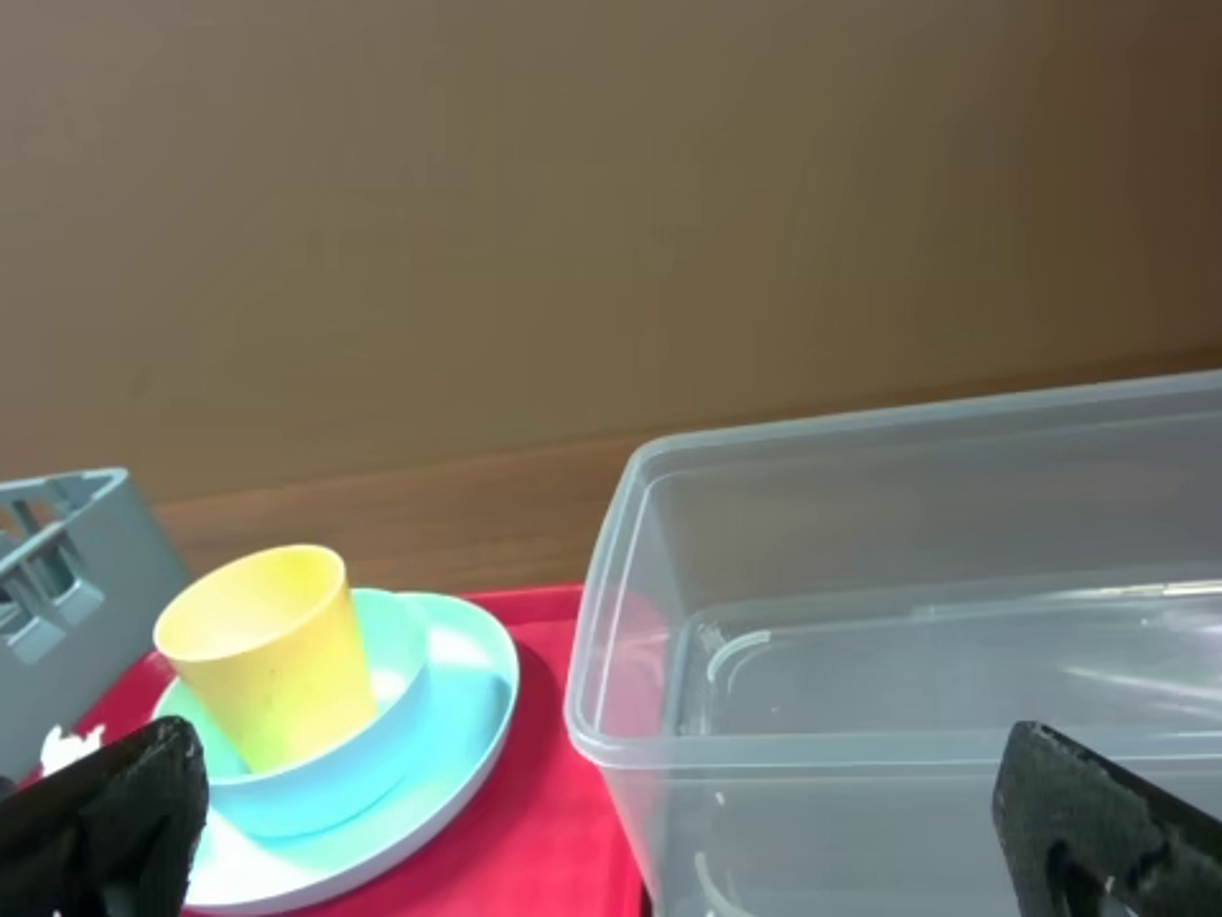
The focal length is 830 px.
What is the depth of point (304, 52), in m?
0.531
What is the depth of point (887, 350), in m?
0.595
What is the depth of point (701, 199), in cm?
55.6
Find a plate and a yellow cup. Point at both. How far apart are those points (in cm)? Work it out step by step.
Plate: at (255, 877), depth ≈ 30.5 cm
Yellow cup: at (260, 645), depth ≈ 29.7 cm
Offset in the image plane ≈ 8.8 cm
Depth offset = 30.5 - 29.7 = 0.8 cm
Straight-line distance = sqrt(offset in the image plane^2 + depth offset^2) = sqrt(8.8^2 + 0.8^2) = 8.8 cm
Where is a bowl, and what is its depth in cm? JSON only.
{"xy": [294, 801], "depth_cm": 30.1}
